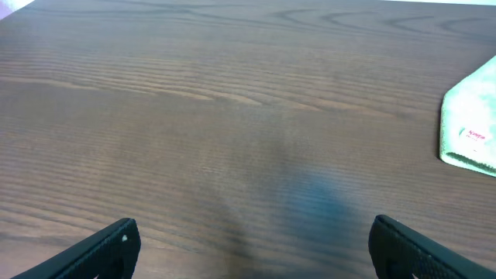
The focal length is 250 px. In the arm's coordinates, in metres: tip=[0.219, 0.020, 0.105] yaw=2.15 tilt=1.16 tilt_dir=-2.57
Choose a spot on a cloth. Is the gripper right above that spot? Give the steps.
Cloth: at (467, 149)
Where the gripper would land: below the picture
Offset right in the picture ≈ 0.231 m
Offset up in the picture ≈ 0.127 m
Picture right, in the arm's axes = (cos(yaw), sin(yaw)) = (cos(2.15), sin(2.15)) = (-0.547, 0.837)
Picture up, in the arm's axes = (-sin(yaw), cos(yaw)) = (-0.837, -0.547)
Move = offset right · picture right + offset up · picture up = 0.231 · (-0.547, 0.837) + 0.127 · (-0.837, -0.547) = (-0.233, 0.124) m
Goal = tip + move = (0.219, 0.020) + (-0.233, 0.124) = (-0.014, 0.144) m
Length of the move = √((-0.233)² + 0.124²) = 0.264 m
Lined up (within 0.02 m)? 0.264 ≥ 0.02, so no
